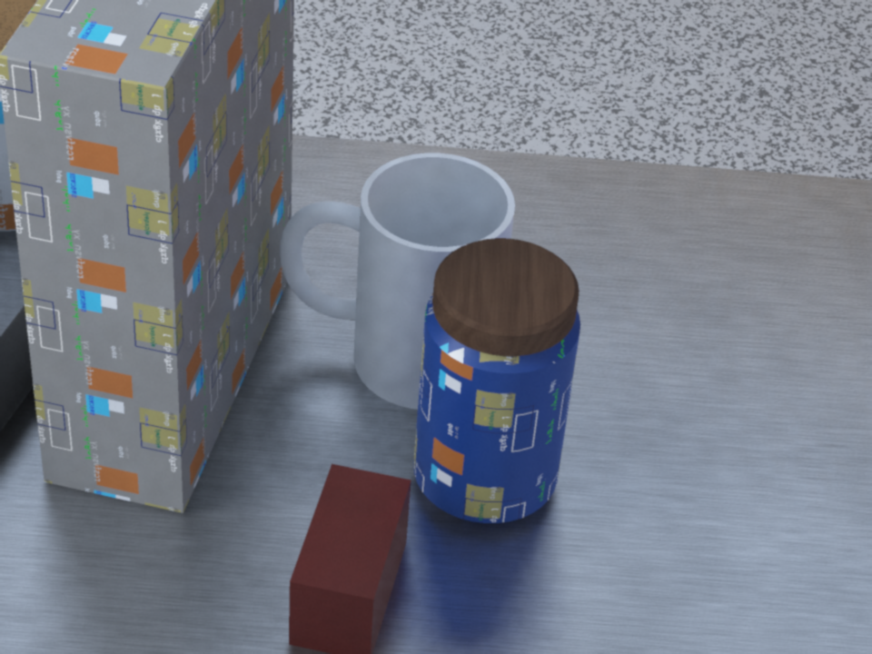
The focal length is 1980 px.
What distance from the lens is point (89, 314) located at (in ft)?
2.56

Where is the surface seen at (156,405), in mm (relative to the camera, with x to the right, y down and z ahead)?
(-113, 32, 805)

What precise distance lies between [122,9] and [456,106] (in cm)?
135.4

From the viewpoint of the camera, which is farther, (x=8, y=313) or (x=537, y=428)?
(x=8, y=313)

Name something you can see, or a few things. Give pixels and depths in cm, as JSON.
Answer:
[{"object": "jar", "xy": [496, 380], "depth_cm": 78.8}]

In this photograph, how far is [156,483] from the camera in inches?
32.99

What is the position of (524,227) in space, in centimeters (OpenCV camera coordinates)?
(4.5, -5.0, 100.0)

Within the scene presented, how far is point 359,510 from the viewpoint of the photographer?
0.80 meters

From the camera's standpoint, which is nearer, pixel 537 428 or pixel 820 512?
pixel 537 428

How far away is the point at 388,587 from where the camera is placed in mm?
809

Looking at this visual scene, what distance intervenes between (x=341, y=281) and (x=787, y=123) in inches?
47.72

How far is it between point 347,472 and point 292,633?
70 mm

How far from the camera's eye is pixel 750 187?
3.395 ft

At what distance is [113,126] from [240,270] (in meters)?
0.16

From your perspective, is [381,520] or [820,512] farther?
[820,512]

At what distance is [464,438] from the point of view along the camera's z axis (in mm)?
814

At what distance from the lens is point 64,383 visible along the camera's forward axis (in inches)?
31.87

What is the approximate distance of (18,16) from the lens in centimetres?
92.9
